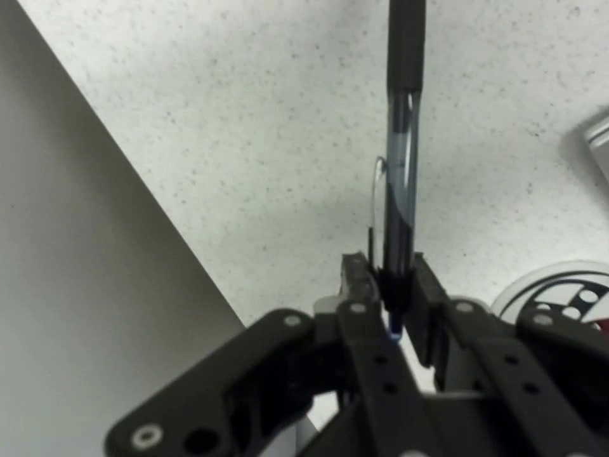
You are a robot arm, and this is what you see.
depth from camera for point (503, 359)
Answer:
approx. 0.098 metres
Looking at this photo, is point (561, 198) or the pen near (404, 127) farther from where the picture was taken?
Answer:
point (561, 198)
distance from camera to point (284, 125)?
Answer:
approx. 0.215 metres
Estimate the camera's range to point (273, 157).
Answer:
approx. 0.226 metres
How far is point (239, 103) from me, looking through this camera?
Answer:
approx. 0.209 metres
